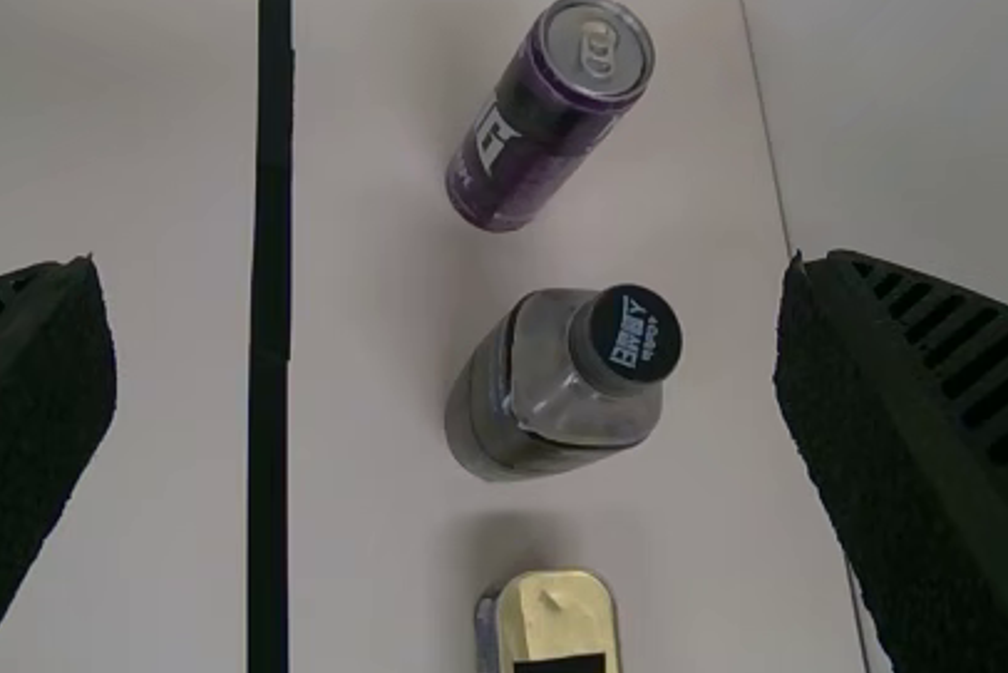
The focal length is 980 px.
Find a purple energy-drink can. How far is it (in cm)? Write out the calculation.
Location: (577, 73)
Edge pixels: (502, 76), (589, 150)
Size in pixels = √((589 - 502)² + (150 - 76)²) = 114 px
Real size ≈ 5.2 cm
Depth = focal length × real size / size in pixels = 980 × 5.2 / 114 = 44.7 cm
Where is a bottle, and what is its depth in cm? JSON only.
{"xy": [559, 388], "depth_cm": 37.8}
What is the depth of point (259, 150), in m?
0.519
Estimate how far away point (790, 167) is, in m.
0.615
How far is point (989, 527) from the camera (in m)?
0.072
